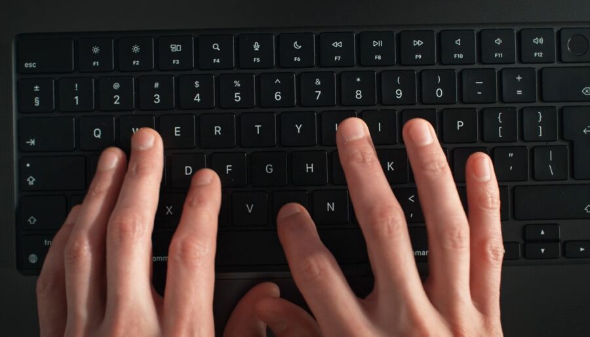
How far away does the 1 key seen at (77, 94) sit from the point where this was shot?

~14.8 inches

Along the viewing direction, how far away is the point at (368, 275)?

~14.9 inches

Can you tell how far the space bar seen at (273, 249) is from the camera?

~14.8 inches

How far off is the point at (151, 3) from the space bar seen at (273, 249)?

~5.2 inches

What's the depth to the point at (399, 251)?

~13.9 inches

